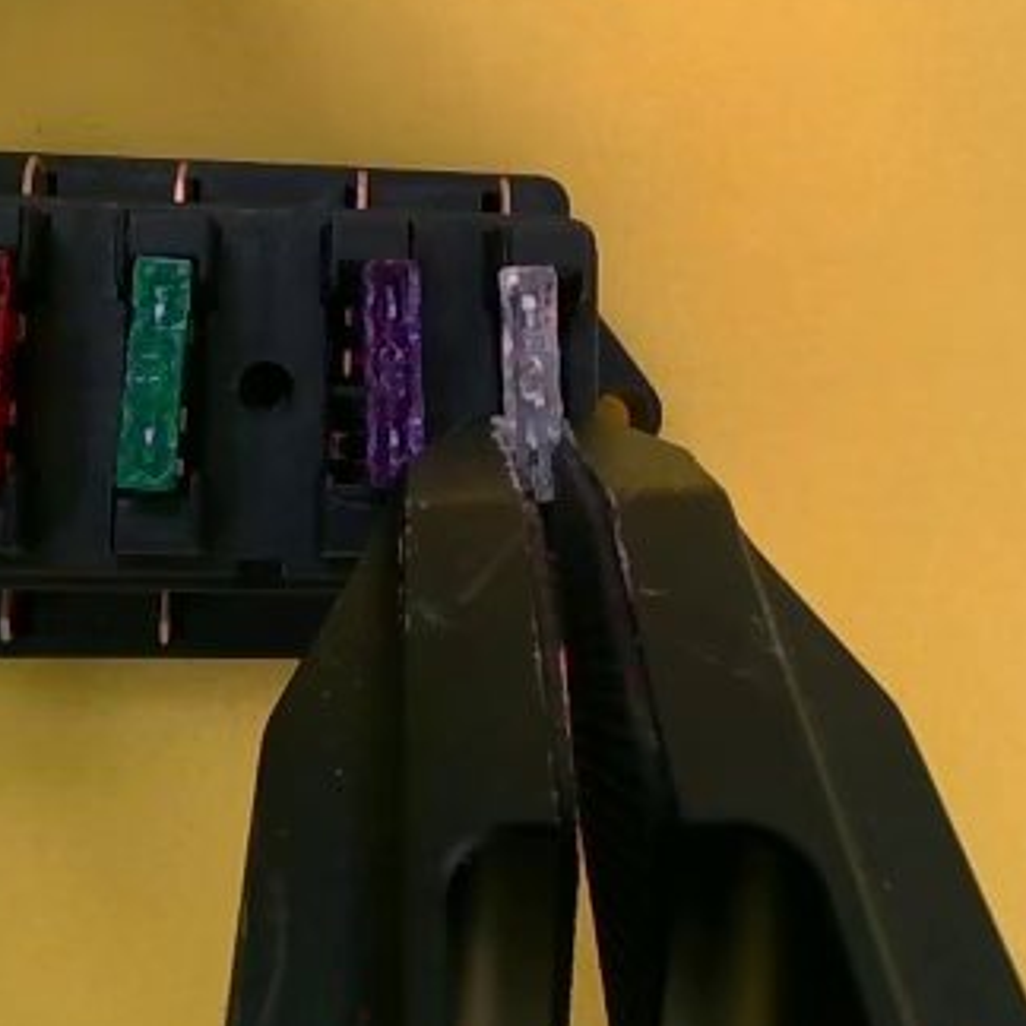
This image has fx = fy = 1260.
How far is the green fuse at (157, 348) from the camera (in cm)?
12.2
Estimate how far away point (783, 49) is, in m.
0.152
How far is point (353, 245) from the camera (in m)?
0.127
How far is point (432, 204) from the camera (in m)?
0.135
